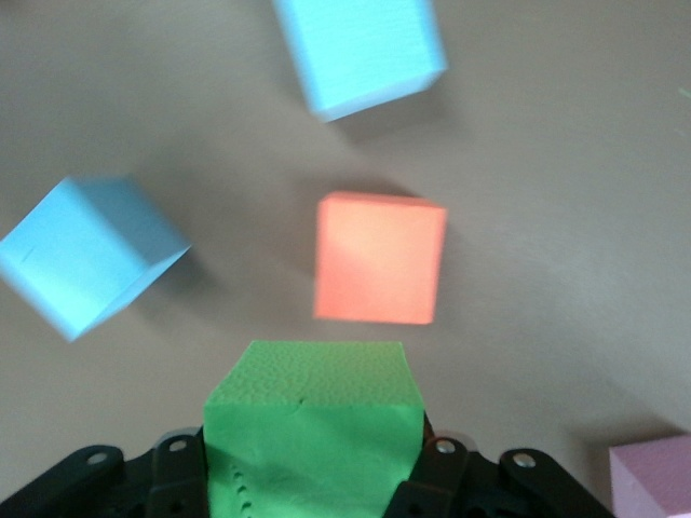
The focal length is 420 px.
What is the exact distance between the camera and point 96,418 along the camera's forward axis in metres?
0.311

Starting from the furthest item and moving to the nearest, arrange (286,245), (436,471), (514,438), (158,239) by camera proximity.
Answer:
(514,438)
(286,245)
(158,239)
(436,471)

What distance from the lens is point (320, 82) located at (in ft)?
0.627

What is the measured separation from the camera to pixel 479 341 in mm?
284

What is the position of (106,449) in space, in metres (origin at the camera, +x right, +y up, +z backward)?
(-0.063, -0.048, -0.107)

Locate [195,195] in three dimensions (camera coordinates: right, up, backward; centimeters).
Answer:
(-9.8, 4.3, -26.7)

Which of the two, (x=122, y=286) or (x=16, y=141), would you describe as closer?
(x=122, y=286)

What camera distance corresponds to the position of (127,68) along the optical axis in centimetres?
25.0

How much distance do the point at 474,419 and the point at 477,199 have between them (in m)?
0.157

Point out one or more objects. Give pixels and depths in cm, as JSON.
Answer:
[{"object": "green block", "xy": [309, 416], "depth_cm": 11.2}, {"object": "orange block", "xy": [379, 256], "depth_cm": 21.3}, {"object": "pink block", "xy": [652, 479], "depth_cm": 27.0}]

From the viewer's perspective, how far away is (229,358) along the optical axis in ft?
0.966

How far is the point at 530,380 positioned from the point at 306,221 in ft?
0.622

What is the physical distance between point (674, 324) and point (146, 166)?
0.361 meters

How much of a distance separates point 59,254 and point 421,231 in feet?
0.622

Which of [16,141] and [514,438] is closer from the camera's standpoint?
[16,141]

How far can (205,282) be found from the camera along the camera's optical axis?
281mm

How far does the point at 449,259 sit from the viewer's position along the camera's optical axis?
27.1cm

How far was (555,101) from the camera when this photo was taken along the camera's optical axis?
0.808 ft
